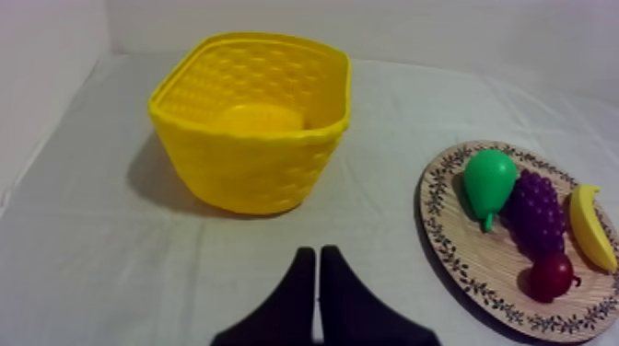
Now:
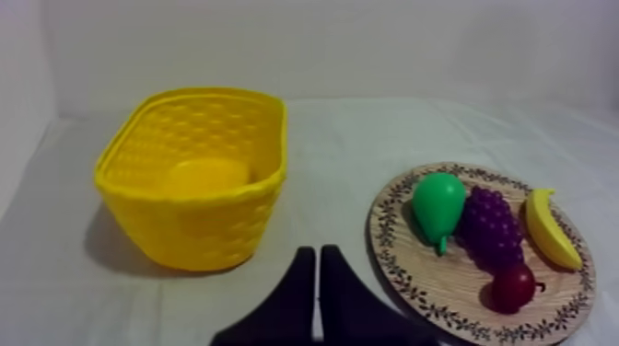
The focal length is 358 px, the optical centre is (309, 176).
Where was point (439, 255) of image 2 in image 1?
[484, 231]
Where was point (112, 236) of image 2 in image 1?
[157, 171]
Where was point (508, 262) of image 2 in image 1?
[549, 250]
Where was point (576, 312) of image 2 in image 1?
[605, 314]
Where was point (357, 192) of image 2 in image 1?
[410, 157]
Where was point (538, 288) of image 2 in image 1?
[574, 282]
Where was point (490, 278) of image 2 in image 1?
[529, 263]
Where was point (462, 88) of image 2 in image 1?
[520, 73]
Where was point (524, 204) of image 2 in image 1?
[569, 197]
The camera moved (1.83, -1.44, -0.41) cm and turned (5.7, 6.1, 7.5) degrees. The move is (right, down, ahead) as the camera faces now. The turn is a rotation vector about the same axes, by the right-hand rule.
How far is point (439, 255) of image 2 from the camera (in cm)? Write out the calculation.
Same point in image 1: (484, 231)
Lens distortion: too large to triangulate
Depth ≈ 39.3 cm
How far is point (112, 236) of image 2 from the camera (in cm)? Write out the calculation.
Same point in image 1: (157, 171)
Lens distortion: too large to triangulate
Depth ≈ 38.0 cm
